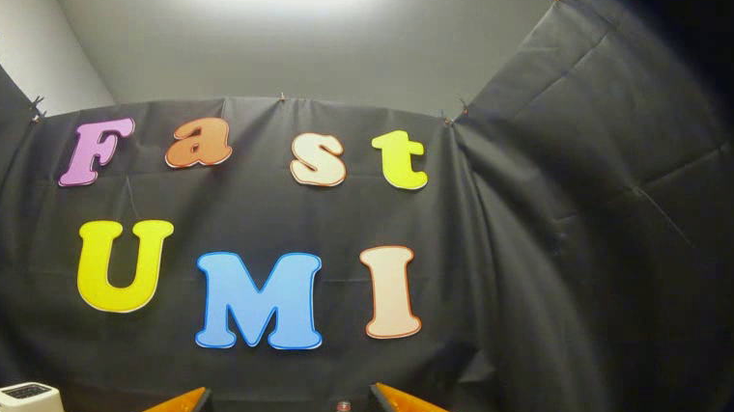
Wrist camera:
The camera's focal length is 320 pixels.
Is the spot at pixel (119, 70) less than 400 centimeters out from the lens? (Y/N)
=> Y.
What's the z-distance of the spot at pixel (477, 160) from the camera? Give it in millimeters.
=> The spot at pixel (477, 160) sits about 1062 millimeters away.
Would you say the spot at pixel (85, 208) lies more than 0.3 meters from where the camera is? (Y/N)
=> Y.
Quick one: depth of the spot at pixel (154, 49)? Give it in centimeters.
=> Estimated at 178.6 centimeters.
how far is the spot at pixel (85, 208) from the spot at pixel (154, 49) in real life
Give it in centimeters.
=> My estimate is 198.3 centimeters.
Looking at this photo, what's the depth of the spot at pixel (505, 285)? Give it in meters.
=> The camera is 0.804 meters from the spot at pixel (505, 285).
